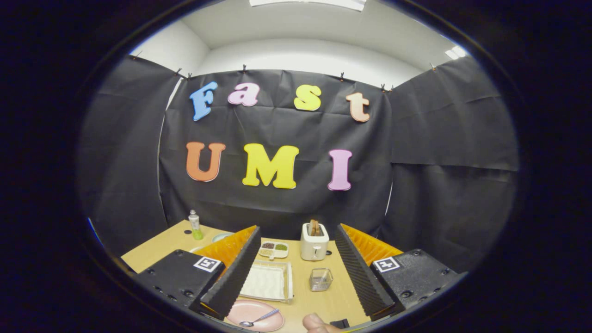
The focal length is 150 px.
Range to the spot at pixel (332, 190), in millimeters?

roughly 975 mm

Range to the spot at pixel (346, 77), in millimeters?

roughly 950 mm

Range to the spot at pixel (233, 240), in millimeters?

roughly 106 mm

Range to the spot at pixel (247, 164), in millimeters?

roughly 916 mm

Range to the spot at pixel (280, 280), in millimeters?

roughly 445 mm

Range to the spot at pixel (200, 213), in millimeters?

roughly 858 mm

